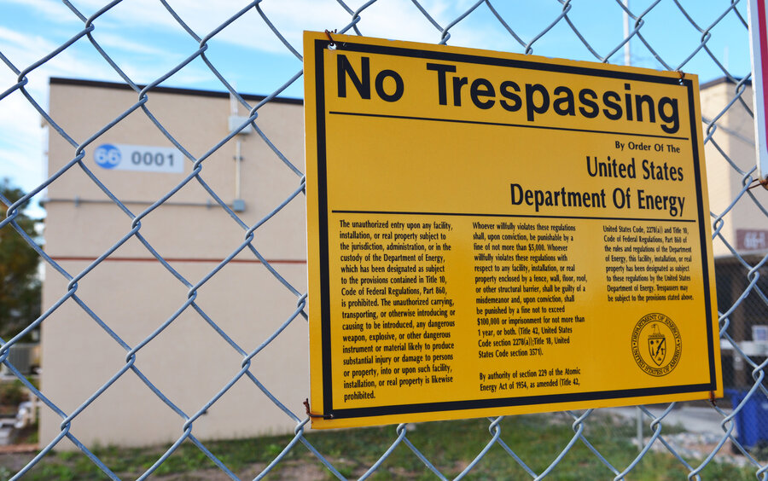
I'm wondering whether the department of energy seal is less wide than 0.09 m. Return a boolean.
True
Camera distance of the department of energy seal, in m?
The department of energy seal sits 0.53 m from the camera.
